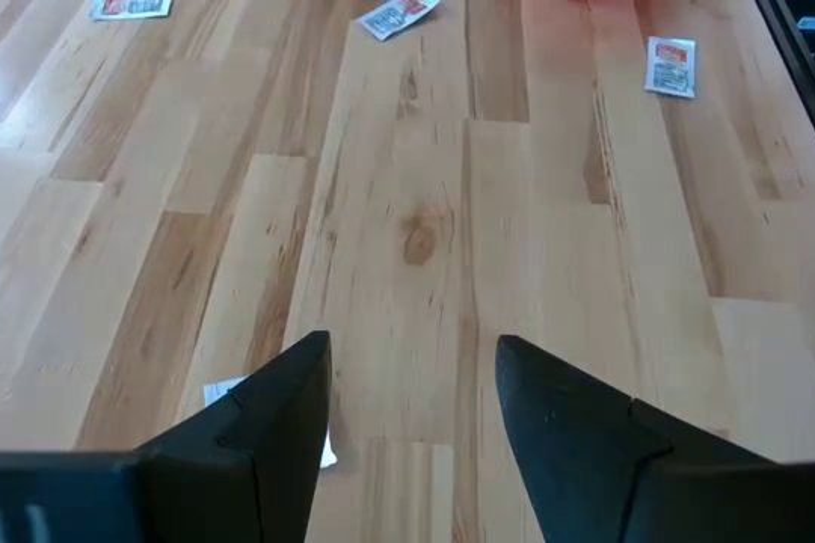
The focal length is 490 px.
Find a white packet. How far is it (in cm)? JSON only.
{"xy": [670, 67], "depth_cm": 34.7}
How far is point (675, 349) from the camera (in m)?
0.245
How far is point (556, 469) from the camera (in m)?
0.080
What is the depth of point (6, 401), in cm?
23.6
